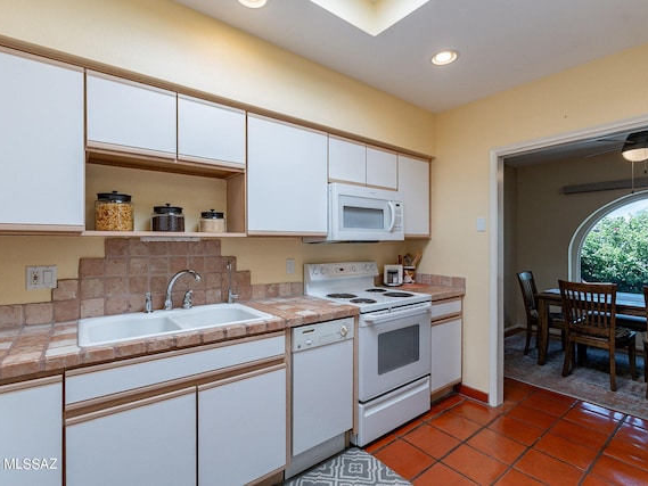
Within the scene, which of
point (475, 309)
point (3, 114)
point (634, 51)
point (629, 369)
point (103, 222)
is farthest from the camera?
point (629, 369)

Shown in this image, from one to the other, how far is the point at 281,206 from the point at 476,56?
1507 mm

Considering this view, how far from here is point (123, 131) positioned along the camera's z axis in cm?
154

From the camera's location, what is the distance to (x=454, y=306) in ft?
9.07

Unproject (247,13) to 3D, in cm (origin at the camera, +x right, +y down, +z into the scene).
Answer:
(-38, -116, 172)

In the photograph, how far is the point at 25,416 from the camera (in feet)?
3.73

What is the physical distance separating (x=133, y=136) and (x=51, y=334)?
93 cm

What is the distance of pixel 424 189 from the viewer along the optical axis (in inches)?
118

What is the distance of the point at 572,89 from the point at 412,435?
2487 mm

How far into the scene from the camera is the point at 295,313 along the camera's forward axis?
1861mm

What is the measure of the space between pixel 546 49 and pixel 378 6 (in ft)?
3.37

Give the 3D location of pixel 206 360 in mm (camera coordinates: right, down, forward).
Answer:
(-508, 508, 1478)

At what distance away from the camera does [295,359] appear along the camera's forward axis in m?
1.79

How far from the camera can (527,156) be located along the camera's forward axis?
4361mm

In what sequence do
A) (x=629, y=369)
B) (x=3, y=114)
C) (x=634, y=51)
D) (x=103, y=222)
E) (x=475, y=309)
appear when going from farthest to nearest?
(x=629, y=369) > (x=475, y=309) > (x=634, y=51) > (x=103, y=222) > (x=3, y=114)

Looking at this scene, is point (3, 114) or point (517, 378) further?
point (517, 378)

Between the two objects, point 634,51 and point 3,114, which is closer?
point 3,114

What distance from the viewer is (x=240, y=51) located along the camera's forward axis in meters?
1.86

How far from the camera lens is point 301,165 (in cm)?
214

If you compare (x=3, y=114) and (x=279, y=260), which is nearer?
(x=3, y=114)

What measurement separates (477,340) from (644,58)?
6.84 ft

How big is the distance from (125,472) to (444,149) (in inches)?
118

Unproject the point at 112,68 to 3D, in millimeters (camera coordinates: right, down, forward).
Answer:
(-932, -766, 1498)
